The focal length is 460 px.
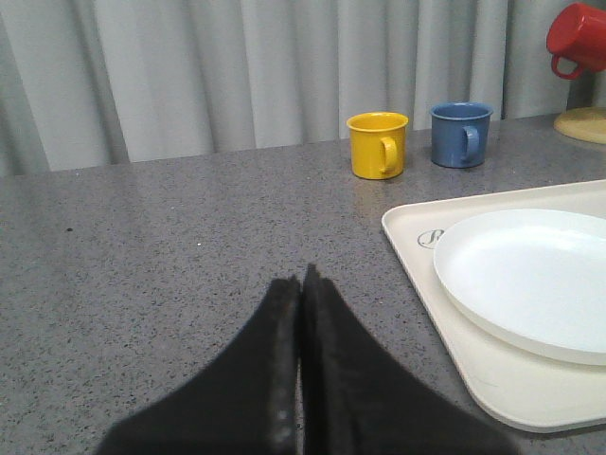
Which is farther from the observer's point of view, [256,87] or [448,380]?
[256,87]

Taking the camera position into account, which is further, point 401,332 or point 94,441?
point 401,332

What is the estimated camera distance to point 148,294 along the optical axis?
1.332 feet

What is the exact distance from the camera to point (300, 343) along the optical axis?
0.102 metres

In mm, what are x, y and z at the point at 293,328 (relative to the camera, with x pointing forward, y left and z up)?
(92, 2, -24)

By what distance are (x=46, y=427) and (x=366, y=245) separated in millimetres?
290

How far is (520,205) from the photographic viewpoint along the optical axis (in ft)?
1.599

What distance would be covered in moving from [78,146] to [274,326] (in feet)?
2.313

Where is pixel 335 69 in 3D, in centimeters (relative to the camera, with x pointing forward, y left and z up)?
(70.6, -4.8, 20.7)

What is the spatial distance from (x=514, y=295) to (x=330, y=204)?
0.757 ft

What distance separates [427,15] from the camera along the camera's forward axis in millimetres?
672

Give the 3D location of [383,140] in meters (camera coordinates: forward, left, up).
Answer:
(0.552, -0.094, 0.078)

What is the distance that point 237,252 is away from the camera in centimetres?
45.6

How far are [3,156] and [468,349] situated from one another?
704mm

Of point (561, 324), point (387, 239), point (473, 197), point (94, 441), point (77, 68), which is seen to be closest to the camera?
point (94, 441)

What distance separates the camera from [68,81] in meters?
0.660

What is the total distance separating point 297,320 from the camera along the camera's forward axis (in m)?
0.100

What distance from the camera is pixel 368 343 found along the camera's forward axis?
0.275ft

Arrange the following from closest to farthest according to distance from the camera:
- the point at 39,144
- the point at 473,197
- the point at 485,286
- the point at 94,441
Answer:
1. the point at 94,441
2. the point at 485,286
3. the point at 473,197
4. the point at 39,144

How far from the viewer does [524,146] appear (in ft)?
2.118

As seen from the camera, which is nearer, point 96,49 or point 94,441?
point 94,441

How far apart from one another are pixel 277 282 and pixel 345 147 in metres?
0.605
